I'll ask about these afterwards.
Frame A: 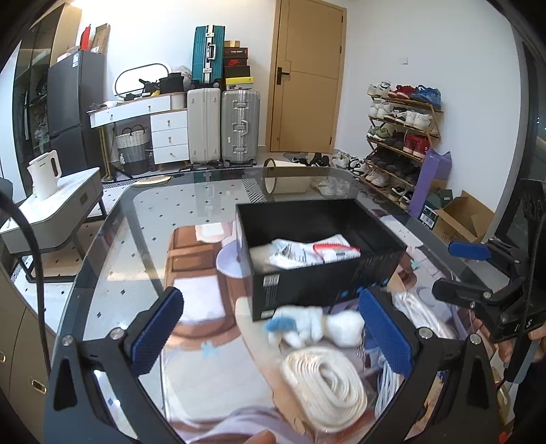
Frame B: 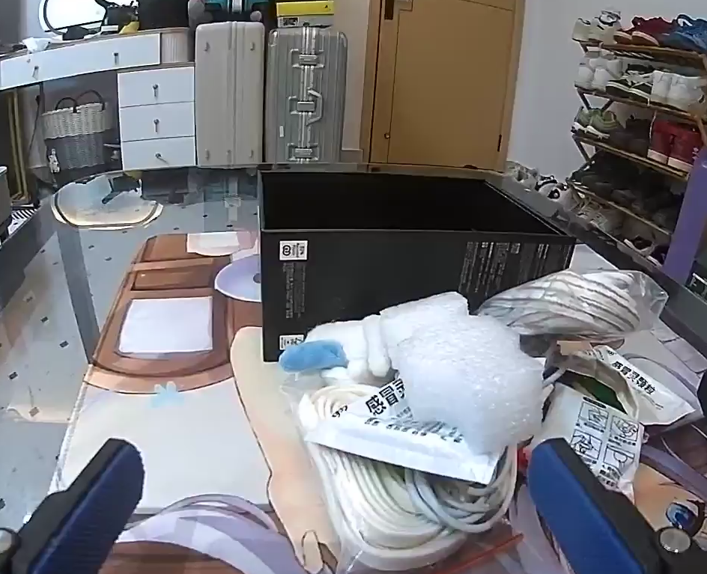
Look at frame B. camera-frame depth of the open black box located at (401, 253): 22.3 centimetres
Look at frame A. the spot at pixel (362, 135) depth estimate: 203.3 centimetres
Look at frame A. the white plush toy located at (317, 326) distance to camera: 16.3 centimetres
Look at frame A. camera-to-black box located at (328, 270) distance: 17.8 centimetres
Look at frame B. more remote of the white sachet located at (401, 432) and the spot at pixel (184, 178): The spot at pixel (184, 178)
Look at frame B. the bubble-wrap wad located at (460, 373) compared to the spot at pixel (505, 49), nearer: The bubble-wrap wad located at (460, 373)
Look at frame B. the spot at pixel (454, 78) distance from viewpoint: 239.9 centimetres
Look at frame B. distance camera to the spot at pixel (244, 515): 15.3 centimetres
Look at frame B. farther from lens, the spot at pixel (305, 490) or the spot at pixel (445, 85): The spot at pixel (445, 85)
